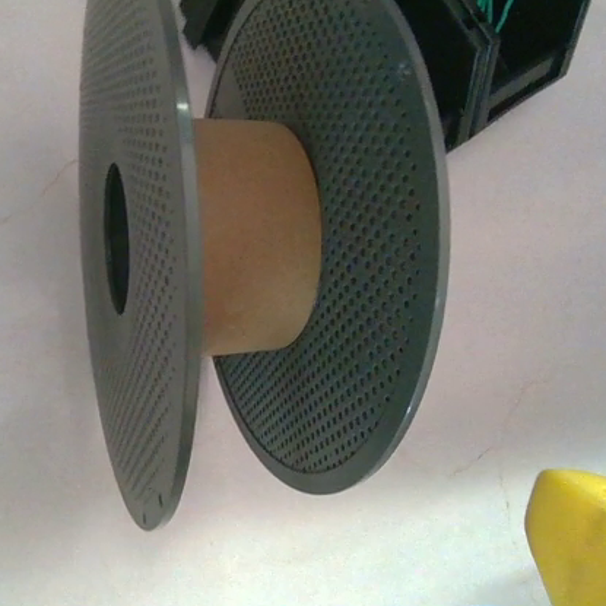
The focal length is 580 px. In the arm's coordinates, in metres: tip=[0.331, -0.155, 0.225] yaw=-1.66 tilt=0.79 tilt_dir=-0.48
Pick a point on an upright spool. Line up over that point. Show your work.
Upright spool: at (257, 253)
Spot straight below the gripper: (88, 467)
Gap right in the picture ≈ 0.027 m
Gap up in the picture ≈ 0.062 m
Picture right, in the arm's axes = (cos(yaw), sin(yaw)) = (cos(-1.66), sin(-1.66)) = (-0.089, -0.996)
Picture up, in the arm's axes = (-sin(yaw), cos(yaw)) = (0.996, -0.089)
Move = gap right × picture right + gap up × picture up = 0.027 × (-0.089, -0.996) + 0.062 × (0.996, -0.089) = (0.059, -0.032) m
New position = tip + move = (0.331, -0.155) + (0.059, -0.032) = (0.390, -0.187) m
Distance to move = √(0.059² + (-0.032)²) = 0.067 m
Lined up before moving (within 0.02 m)? 0.067 ≥ 0.02, so no
